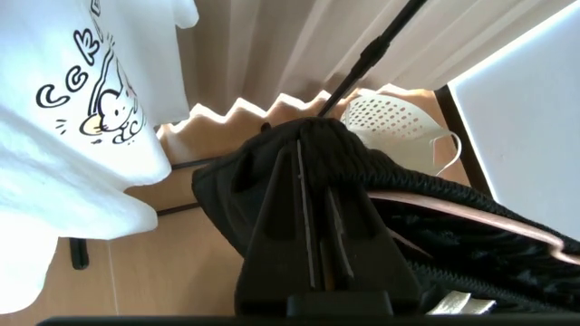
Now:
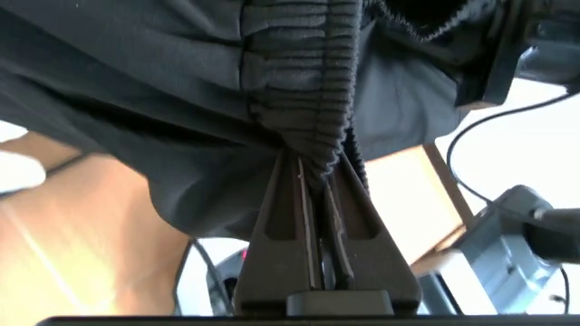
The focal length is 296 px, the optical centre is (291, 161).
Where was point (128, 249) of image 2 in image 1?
[185, 310]
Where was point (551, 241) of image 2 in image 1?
out of view
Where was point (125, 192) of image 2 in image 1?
[203, 250]
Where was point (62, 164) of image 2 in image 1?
[163, 210]
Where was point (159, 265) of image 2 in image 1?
out of view
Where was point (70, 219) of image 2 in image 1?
[149, 262]
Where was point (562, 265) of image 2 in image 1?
out of view
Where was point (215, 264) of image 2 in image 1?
out of view
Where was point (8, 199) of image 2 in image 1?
hidden
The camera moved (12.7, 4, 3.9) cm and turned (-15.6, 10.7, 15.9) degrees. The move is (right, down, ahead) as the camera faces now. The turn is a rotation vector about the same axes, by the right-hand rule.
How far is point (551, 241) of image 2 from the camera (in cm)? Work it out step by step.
Match in image 1: out of view, so can't triangulate
Estimated depth: about 45.3 cm
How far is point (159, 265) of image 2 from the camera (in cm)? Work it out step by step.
Match in image 1: out of view, so can't triangulate
Estimated depth: about 104.4 cm
